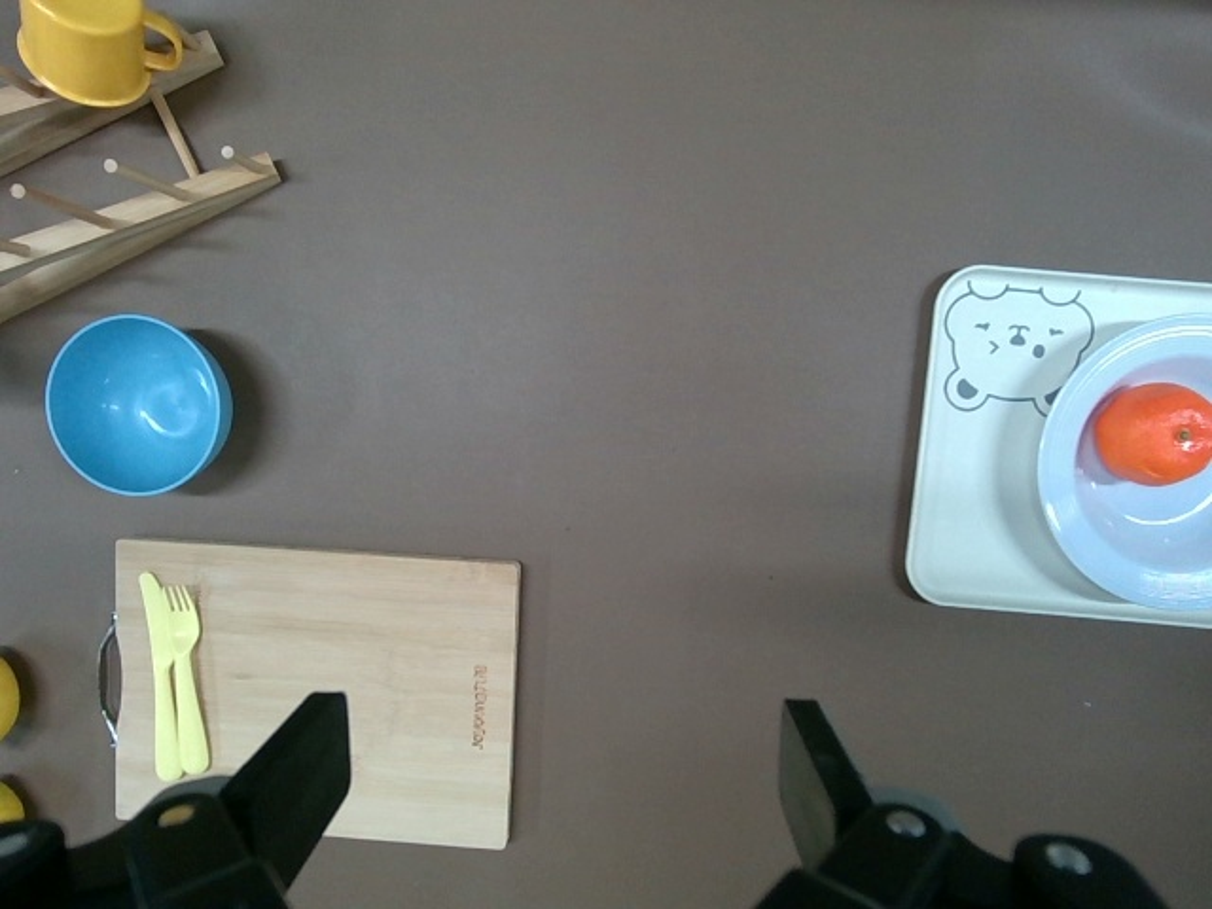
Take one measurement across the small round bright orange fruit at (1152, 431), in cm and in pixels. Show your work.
Actual size ≈ 7.6 cm
Opposite edges: (1152, 383), (1152, 485)
Apparent size = 485 - 383 = 102 px
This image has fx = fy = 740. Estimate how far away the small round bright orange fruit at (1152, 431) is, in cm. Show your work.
Distance from the camera = focal length × actual size / apparent size = 740 × 7.6 / 102 = 55.1 cm
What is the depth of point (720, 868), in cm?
60.6
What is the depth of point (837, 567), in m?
0.588
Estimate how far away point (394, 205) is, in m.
0.580
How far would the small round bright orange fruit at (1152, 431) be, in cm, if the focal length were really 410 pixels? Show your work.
Distance from the camera = focal length × actual size / apparent size = 410 × 7.6 / 102 = 30.5 cm
